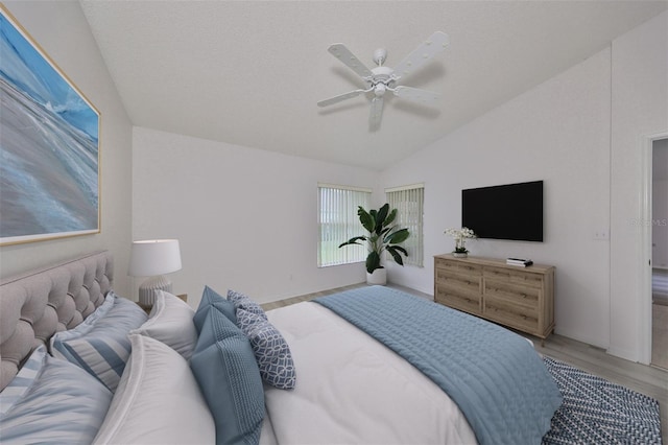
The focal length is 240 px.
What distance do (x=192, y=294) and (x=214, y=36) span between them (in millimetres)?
2836

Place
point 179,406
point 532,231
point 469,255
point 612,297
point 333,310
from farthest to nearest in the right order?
point 469,255 → point 532,231 → point 612,297 → point 333,310 → point 179,406

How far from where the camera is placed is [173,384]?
31.0 inches

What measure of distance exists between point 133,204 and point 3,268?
7.21 feet

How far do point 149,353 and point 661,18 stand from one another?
14.3ft

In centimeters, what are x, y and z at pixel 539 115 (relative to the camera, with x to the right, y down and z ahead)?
(243, -127, 285)

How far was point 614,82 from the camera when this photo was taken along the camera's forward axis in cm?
233

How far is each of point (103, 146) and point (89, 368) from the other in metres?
1.62

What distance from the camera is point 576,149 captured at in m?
2.58

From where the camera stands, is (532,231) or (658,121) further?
(532,231)

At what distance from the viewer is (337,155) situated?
4078 mm

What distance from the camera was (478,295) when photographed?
2990mm

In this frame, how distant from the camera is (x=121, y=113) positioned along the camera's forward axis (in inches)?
90.4

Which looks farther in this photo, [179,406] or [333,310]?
[333,310]

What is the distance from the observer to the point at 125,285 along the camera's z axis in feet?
7.47

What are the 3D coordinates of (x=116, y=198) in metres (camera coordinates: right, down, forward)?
(-1.89, -0.20, 2.09)

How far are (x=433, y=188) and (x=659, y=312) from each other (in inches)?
123

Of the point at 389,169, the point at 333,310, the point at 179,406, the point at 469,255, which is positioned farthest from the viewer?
the point at 389,169

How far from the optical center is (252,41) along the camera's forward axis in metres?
1.95

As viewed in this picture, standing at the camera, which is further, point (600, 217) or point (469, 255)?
point (469, 255)

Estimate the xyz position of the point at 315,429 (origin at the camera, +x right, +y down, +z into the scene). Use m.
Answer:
(-0.07, 0.78, 0.91)

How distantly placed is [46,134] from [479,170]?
13.4 ft

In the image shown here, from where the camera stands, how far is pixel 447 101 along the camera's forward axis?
2.97 m
